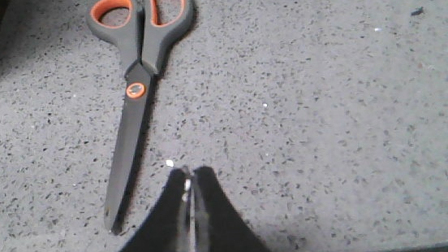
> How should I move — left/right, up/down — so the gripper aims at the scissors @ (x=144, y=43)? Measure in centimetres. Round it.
Left 3cm, up 1cm.
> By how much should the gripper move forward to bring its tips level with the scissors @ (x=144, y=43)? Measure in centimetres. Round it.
Roughly 16cm.
